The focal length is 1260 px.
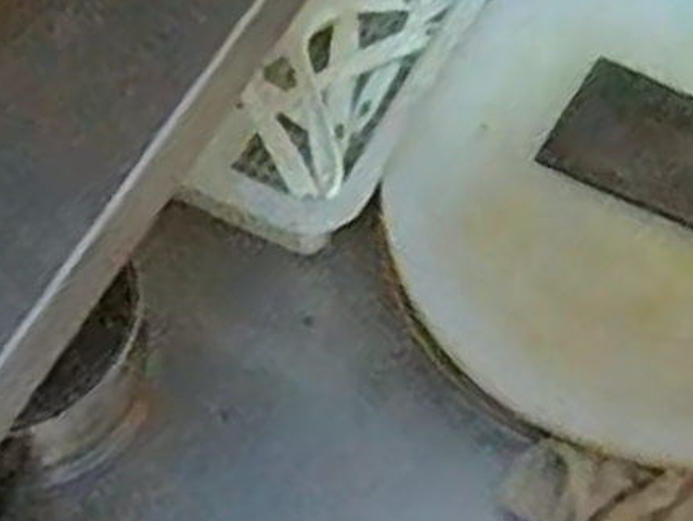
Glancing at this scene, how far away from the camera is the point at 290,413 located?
808 millimetres

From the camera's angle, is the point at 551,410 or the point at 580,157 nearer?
the point at 551,410

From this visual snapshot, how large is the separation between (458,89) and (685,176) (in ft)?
0.511

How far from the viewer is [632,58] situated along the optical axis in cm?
84.9

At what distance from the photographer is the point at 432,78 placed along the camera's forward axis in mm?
800

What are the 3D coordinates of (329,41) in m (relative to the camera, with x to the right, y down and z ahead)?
(-0.012, -0.155, 0.907)

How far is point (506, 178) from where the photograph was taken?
79.0 centimetres

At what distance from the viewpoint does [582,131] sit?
2.690 feet

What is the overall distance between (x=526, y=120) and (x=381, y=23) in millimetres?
163

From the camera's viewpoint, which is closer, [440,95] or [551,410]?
[551,410]

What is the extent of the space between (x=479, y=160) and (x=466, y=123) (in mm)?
26

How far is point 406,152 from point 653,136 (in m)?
0.170

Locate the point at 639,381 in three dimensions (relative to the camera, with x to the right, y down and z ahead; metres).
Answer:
(0.170, 0.070, 0.722)

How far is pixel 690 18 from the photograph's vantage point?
86.3cm

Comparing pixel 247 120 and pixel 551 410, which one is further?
pixel 247 120

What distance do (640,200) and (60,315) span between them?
1.545 feet

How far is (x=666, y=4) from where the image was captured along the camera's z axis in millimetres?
866

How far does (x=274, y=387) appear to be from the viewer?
0.819 m

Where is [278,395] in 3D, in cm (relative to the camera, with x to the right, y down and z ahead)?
(-4.4, 8.8, 81.6)

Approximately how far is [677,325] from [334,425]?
0.223 m

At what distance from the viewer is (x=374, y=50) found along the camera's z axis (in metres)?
0.914
